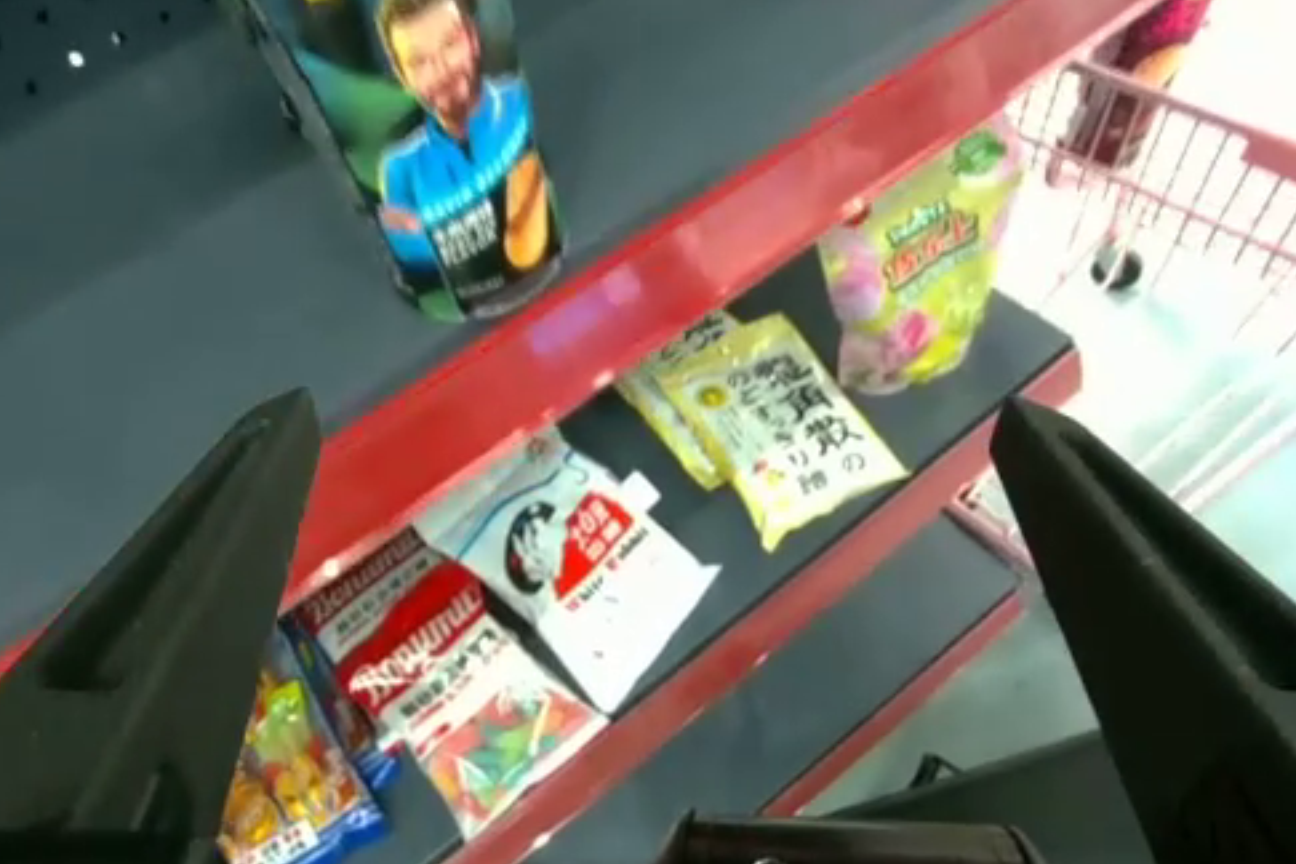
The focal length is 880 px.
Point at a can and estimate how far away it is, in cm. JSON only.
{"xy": [388, 38], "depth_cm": 20.8}
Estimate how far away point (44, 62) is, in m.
0.42
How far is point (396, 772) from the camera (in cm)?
62.9
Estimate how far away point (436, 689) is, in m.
0.63
